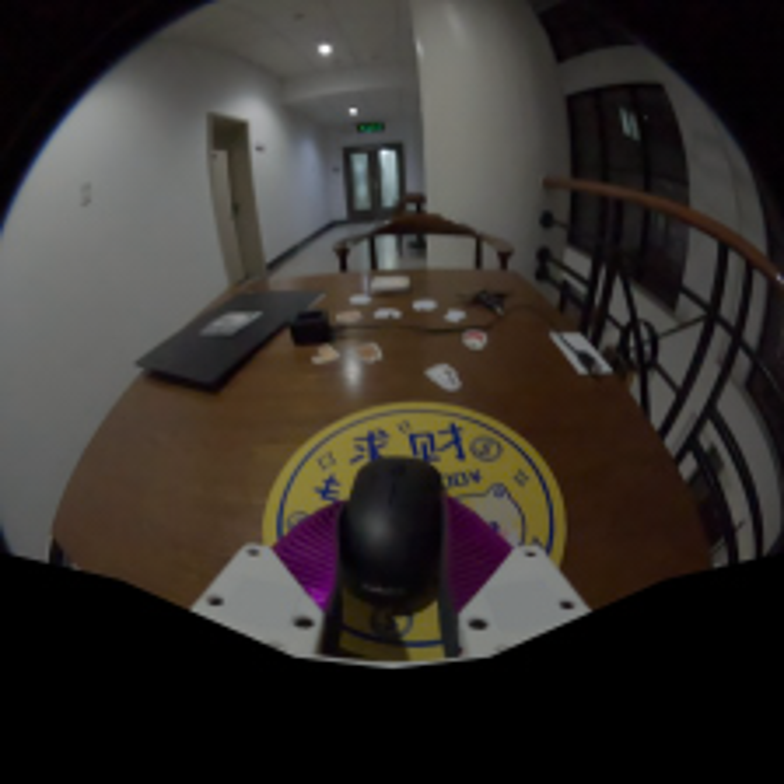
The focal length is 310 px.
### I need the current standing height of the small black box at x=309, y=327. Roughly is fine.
3 centimetres

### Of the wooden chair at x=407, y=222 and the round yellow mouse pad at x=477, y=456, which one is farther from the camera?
the wooden chair

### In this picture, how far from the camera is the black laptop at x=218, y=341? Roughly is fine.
41 centimetres

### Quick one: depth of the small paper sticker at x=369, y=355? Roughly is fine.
37 centimetres

